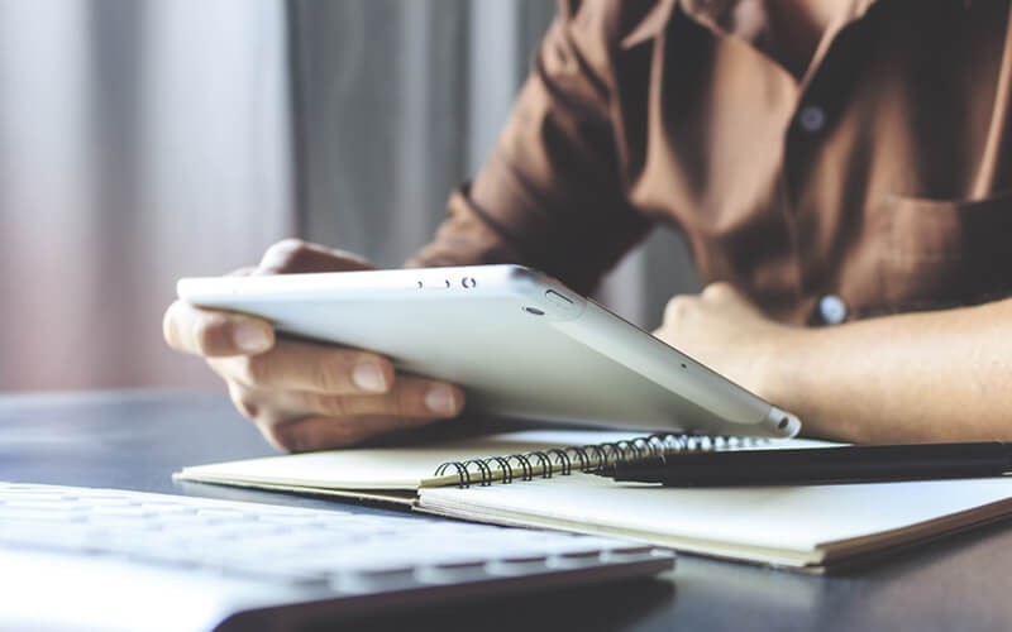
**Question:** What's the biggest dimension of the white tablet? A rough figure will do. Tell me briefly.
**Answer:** Estimated 23 cm.

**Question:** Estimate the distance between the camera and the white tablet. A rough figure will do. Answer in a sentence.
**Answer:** That's 55 cm.

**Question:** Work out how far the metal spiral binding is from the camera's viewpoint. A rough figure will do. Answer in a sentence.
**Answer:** I'd estimate 54 cm.

